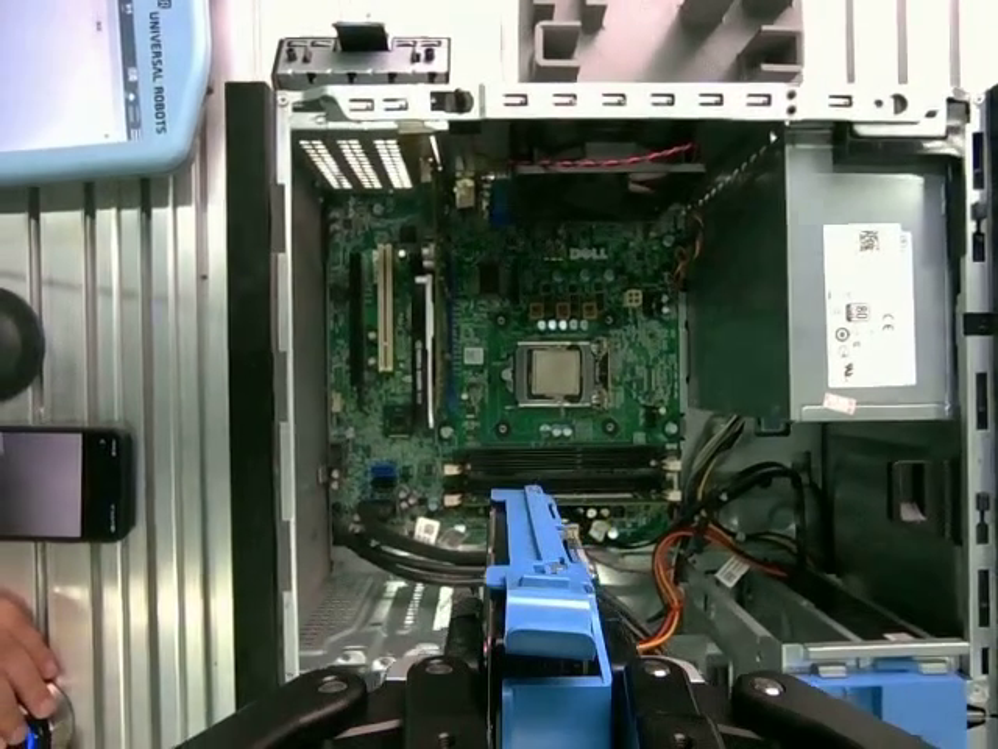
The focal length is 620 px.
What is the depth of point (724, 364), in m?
0.377
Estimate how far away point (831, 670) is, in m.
0.285
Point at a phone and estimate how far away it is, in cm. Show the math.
Position in the image: (67, 479)
Endpoints: (67, 428), (67, 540)
Apparent size = 540 - 428 = 112 px
Actual size ≈ 7.8 cm
Depth = focal length × actual size / apparent size = 620 × 7.8 / 112 = 43.2 cm
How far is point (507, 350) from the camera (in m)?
0.430
